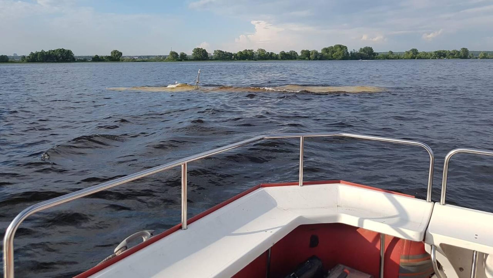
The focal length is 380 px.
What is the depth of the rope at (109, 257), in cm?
289.8
